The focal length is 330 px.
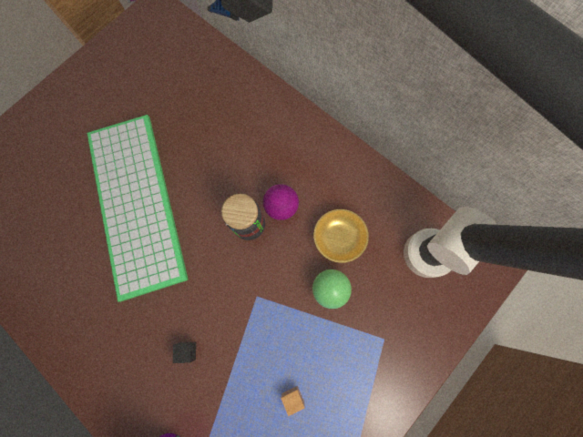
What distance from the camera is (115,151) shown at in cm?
67.6

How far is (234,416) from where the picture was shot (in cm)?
56.4

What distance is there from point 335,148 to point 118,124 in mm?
452

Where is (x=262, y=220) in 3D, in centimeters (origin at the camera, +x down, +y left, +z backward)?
(0.4, 5.2, -60.0)

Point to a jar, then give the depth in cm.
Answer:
(243, 217), 53.8 cm

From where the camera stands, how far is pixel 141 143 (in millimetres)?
678

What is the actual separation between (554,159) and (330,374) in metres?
0.493

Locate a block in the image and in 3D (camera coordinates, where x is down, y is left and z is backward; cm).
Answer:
(292, 401), at (29.6, -0.2, -54.0)

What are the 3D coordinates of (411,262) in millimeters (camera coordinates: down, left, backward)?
(78, -210, -585)

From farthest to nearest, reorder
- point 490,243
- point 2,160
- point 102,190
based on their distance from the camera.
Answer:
point 2,160 > point 102,190 > point 490,243

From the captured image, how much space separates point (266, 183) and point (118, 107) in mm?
368

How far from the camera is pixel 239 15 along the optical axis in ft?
1.444

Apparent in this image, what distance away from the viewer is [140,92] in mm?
725

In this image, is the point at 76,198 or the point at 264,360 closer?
the point at 264,360

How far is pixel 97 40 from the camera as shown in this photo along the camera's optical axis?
76.3cm

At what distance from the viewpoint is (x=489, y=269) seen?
0.607 metres

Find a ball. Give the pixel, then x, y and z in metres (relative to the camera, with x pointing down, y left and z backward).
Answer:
(332, 289), at (0.115, -0.066, -0.544)

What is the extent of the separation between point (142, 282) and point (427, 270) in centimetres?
50.9

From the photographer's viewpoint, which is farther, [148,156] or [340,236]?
[148,156]

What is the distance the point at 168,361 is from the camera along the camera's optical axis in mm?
590
